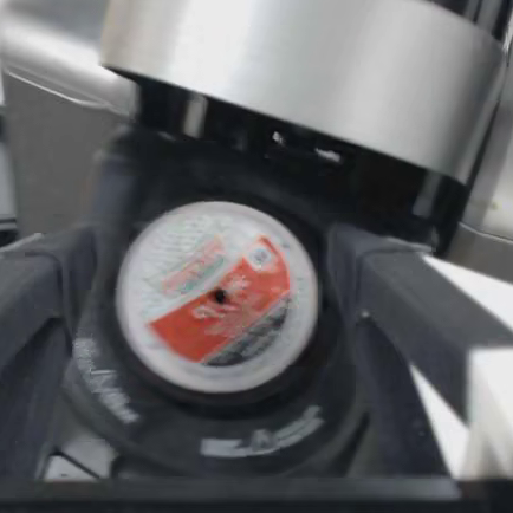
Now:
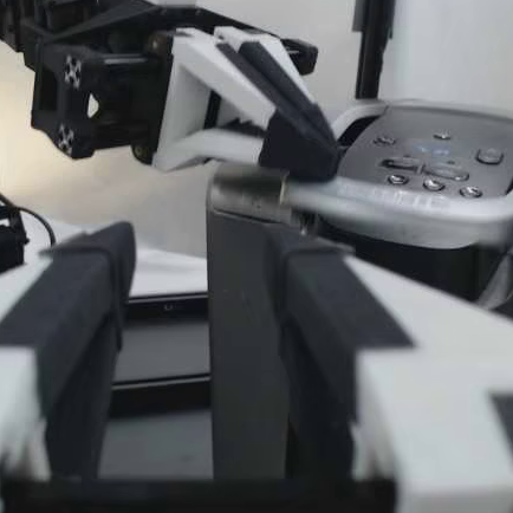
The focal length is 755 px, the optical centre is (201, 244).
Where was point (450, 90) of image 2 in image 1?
out of view
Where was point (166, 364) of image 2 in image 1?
[4, 191]
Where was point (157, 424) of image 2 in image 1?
out of view
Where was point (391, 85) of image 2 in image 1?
out of view
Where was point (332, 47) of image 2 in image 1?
out of view
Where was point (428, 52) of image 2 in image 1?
out of view
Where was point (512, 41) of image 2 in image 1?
out of view
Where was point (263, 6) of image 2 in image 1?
out of view
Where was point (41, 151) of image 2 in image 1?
out of view
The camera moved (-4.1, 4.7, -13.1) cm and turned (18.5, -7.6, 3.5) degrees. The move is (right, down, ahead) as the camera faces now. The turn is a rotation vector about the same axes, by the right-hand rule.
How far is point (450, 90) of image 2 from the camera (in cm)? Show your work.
Match in image 1: out of view, so can't triangulate
Depth ≈ 86.6 cm
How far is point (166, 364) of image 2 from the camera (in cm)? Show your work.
Match in image 1: (4, 191)
Lens distortion: small
Without the rotation = (4, 191) rotated by (-18.5, 7.6, -3.5) degrees = (109, 447)
Shift in y = 447 - 364 = 83 px
Pixels from centre = 447 - 244 = 203 px
Depth = (focal length * move down - pixels from centre * move ahead) / shift = (755 * 4.7 - 203 * (-13.1)) / 83 = (3548.5 - (-2659.3)) / 83 = 6207.8 / 83 = 74.8 cm
